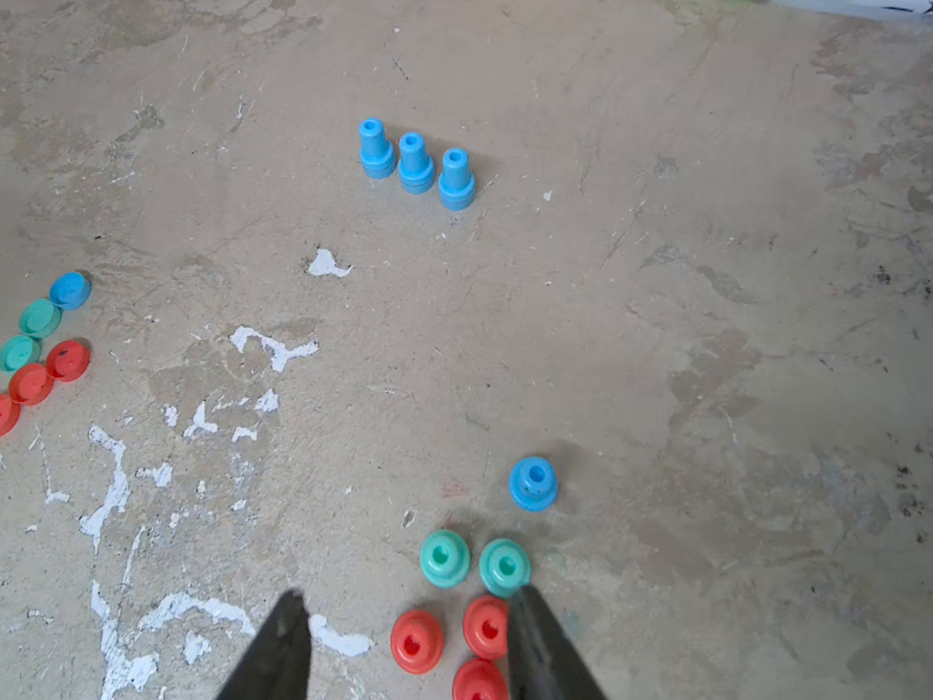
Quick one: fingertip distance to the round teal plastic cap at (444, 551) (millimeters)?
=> 174 millimeters
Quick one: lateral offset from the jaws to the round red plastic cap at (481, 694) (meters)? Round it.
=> Right by 0.03 meters
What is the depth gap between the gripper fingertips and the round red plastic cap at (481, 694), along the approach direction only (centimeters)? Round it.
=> 8 centimeters
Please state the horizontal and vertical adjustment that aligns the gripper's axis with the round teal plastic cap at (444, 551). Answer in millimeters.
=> Right by 19 millimeters; down by 123 millimeters
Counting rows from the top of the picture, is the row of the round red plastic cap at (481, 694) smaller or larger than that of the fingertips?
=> Larger
